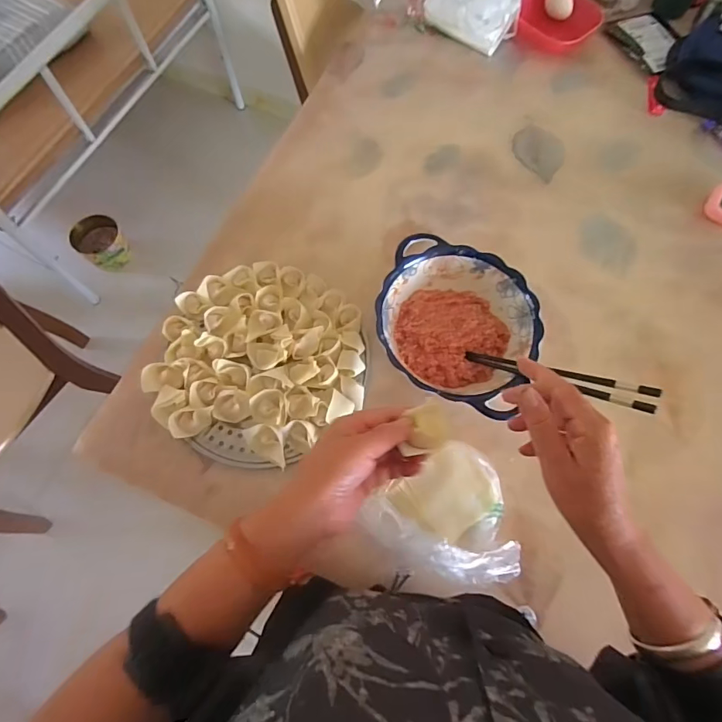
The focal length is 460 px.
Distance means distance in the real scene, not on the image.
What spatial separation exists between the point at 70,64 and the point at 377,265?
132.9 cm

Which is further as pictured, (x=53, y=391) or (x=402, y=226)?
(x=53, y=391)

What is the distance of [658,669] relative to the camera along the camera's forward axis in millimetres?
322

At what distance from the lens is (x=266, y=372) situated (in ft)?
1.88

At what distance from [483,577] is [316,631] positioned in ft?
0.84

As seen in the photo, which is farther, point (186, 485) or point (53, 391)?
point (53, 391)

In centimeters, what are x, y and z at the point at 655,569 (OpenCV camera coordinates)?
(20.1, 14.2, 31.7)

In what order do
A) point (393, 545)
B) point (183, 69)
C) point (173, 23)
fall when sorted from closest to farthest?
point (393, 545) < point (173, 23) < point (183, 69)

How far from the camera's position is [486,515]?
1.726ft

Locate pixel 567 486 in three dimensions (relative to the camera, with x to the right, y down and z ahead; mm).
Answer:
(152, 91, 340)

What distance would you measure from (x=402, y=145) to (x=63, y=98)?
3.234ft

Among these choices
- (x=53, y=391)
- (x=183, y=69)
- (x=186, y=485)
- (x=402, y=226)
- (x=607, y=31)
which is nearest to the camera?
(x=186, y=485)

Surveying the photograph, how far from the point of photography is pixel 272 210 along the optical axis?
2.193ft

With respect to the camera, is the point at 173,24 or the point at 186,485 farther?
the point at 173,24

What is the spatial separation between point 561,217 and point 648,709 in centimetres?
58.9

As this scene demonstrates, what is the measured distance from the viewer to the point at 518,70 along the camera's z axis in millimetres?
793

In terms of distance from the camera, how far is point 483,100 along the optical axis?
30.04 inches

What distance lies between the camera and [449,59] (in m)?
0.79

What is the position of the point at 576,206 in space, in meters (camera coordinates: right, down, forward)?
(0.332, -0.239, 0.689)

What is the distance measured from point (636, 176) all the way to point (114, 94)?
4.676 feet

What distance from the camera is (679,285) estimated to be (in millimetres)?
636

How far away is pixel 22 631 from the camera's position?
125.4cm

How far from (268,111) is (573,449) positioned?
2020 mm
